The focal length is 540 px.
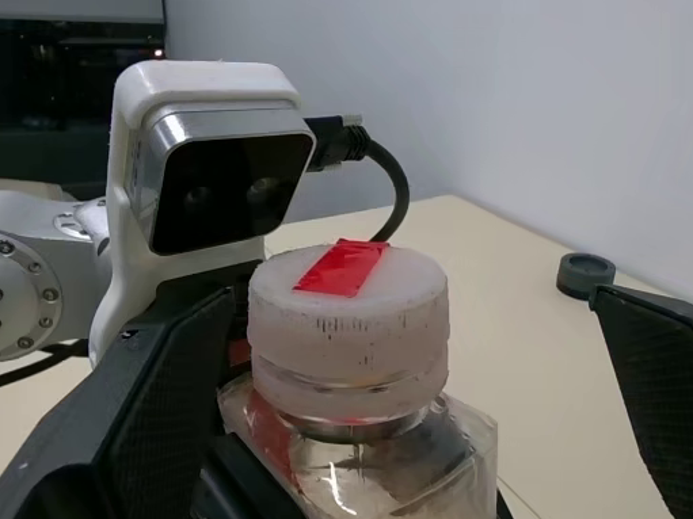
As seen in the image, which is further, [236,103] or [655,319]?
[236,103]

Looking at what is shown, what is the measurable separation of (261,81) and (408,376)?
8.4 cm

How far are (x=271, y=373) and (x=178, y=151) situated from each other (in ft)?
0.172

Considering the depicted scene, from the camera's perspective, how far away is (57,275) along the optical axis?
0.639 ft

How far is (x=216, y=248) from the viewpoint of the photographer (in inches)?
5.94

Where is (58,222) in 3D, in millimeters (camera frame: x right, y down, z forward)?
(-108, -14, 202)

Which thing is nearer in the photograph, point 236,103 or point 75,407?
point 75,407

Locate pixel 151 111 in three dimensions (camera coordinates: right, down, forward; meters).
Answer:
(-0.043, -0.032, 0.118)

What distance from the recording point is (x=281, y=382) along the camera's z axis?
9.7 centimetres

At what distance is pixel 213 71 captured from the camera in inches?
5.07

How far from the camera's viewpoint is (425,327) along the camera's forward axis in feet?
0.306

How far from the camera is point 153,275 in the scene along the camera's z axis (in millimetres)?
149

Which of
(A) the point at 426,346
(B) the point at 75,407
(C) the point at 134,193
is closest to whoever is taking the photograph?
(B) the point at 75,407

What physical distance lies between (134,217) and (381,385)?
80mm

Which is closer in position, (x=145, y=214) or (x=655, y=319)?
(x=655, y=319)

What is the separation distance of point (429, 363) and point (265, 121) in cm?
7.0

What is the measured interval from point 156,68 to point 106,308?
7.1 centimetres

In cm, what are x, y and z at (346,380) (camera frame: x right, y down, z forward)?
(0.0, 2.1, 9.1)

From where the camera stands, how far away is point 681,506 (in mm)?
74

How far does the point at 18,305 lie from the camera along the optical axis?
0.190m

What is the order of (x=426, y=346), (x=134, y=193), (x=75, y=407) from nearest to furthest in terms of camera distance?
(x=75, y=407)
(x=426, y=346)
(x=134, y=193)

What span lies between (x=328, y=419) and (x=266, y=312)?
2.2cm

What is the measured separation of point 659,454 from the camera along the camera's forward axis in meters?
0.079
